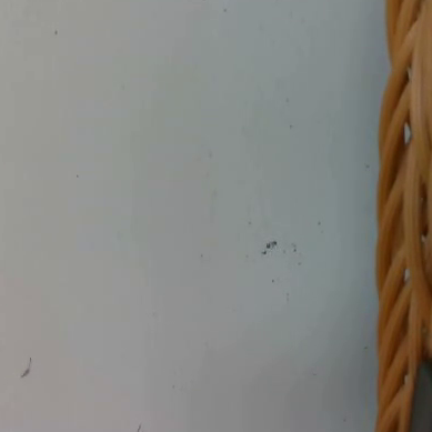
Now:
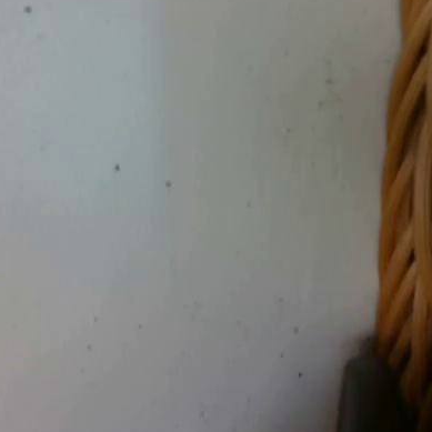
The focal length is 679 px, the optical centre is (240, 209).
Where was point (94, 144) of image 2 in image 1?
[172, 3]
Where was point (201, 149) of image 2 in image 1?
[220, 9]
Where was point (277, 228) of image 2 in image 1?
[258, 51]
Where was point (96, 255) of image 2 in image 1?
[175, 54]
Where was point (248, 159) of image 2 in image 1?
[242, 15]
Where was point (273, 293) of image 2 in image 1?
[258, 84]
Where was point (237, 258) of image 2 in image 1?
[239, 63]
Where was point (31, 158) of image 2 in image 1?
[147, 6]
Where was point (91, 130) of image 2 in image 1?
out of view
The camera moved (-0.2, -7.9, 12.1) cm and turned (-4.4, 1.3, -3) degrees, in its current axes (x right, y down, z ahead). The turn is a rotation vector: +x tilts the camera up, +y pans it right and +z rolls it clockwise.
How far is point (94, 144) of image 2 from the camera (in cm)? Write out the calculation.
Match in image 1: (172, 3)
Lens distortion: small
Without the rotation = (172, 3) rotated by (4.4, -1.3, 3) degrees = (167, -60)
Disparity in y = -60 - 144 = -204 px
Pixels from centre = -60 - 209 = -269 px
Depth = (focal length · move down - pixels from centre · move ahead) / disparity = (679 · (-7.9) - (-269) · 12.1) / (-204) = (-5364.1 - (-3254.9)) / (-204) = -2109.2 / (-204) = 10.3 cm
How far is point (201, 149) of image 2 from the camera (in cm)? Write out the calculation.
Match in image 1: (220, 9)
Lens distortion: small
Without the rotation = (220, 9) rotated by (4.4, -1.3, 3) degrees = (216, -50)
Disparity in y = -50 - 149 = -199 px
Pixels from centre = -50 - 209 = -259 px
Depth = (focal length · move down - pixels from centre · move ahead) / disparity = (679 · (-7.9) - (-259) · 12.1) / (-199) = (-5364.1 - (-3133.9)) / (-199) = -2230.2 / (-199) = 11.2 cm
